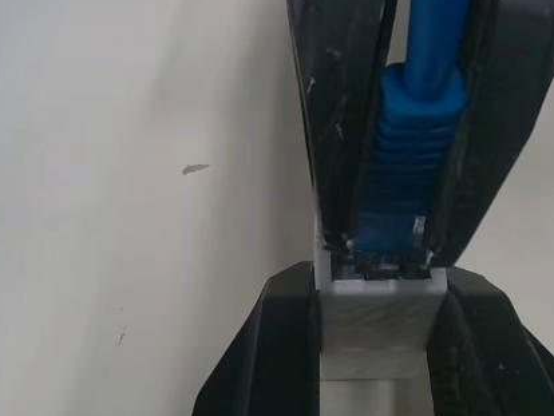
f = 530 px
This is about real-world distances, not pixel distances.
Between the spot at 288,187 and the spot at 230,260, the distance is 2.4 centimetres.
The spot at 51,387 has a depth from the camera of 11.3 centimetres.
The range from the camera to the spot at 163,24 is 17.5 centimetres.
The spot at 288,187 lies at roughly 13.5 centimetres from the camera.
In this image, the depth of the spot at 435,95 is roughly 6.0 centimetres.
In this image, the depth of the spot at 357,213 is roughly 7.2 centimetres.
